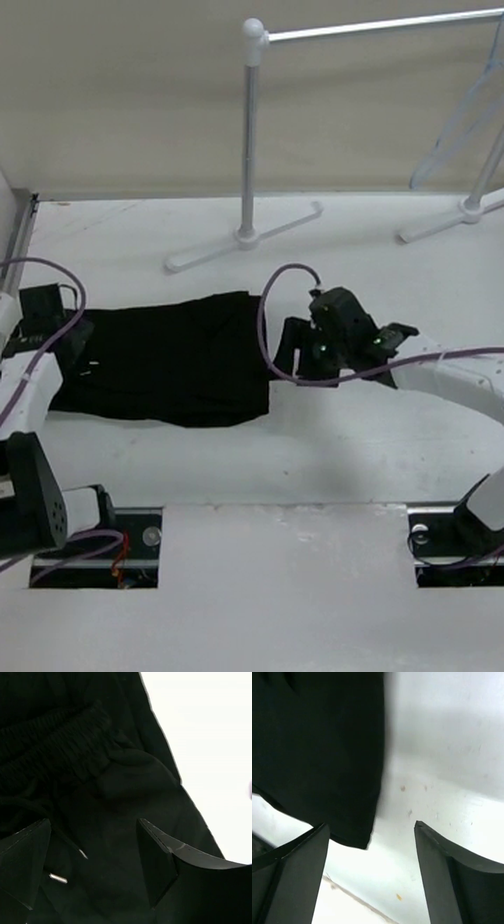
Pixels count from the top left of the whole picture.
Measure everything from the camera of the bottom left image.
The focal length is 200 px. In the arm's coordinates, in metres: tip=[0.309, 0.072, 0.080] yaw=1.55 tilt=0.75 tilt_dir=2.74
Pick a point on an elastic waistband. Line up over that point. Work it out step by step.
Elastic waistband: pixel (50, 751)
Where the gripper would land: (77, 806)
Offset right in the picture ≈ -0.022 m
Offset up in the picture ≈ 0.051 m
Picture right, in the arm's axes = (cos(yaw), sin(yaw)) = (cos(1.55), sin(1.55)) = (0.021, 1.000)
Picture up, in the arm's axes = (-sin(yaw), cos(yaw)) = (-1.000, 0.021)
Move = offset right · picture right + offset up · picture up = -0.022 · (0.021, 1.000) + 0.051 · (-1.000, 0.021) = (-0.051, -0.021) m
Target = tip + move = (0.309, 0.072) + (-0.051, -0.021) = (0.258, 0.051) m
Length of the move = √((-0.051)² + (-0.021)²) = 0.055 m
Already lined up (within 0.02 m)? 0.055 ≥ 0.02, so no
